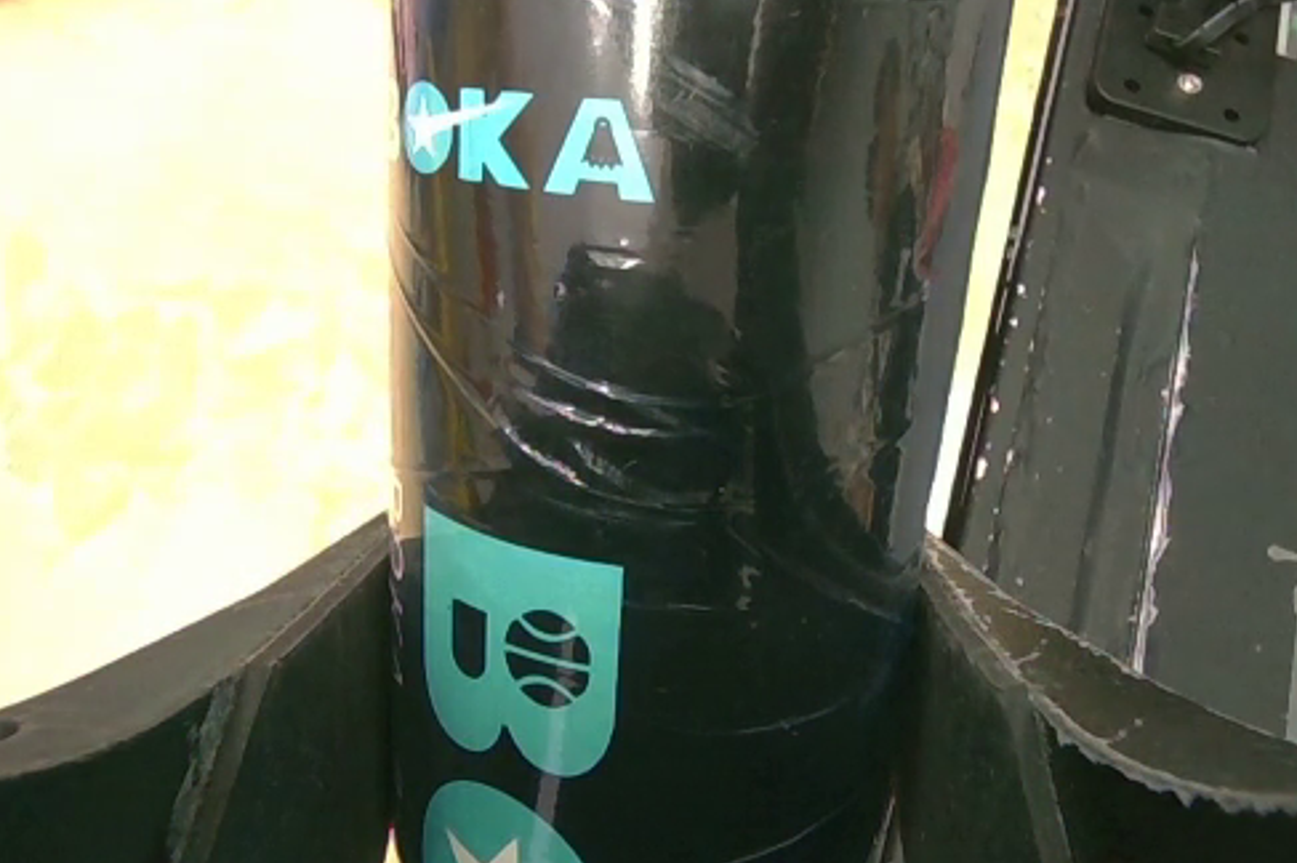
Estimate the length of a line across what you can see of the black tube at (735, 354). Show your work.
Physical span ≈ 5.2 cm
Edge pixels: (395, 354), (952, 354)
Apparent span = 952 − 395 = 557 px
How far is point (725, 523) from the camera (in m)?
0.088
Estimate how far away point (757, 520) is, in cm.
8.9
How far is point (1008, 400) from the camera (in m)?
0.360
